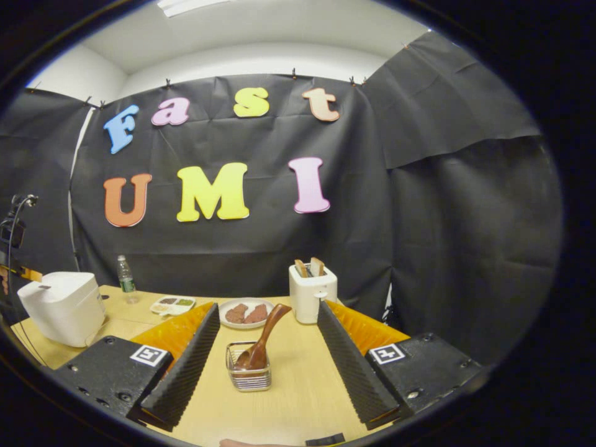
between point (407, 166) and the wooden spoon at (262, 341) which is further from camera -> point (407, 166)
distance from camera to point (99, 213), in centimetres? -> about 72.4 cm
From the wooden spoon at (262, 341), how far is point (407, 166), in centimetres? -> about 102.6 cm
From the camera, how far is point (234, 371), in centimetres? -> about 24.8 cm
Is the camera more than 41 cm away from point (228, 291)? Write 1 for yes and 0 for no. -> 1
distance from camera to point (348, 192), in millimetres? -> about 1005 mm
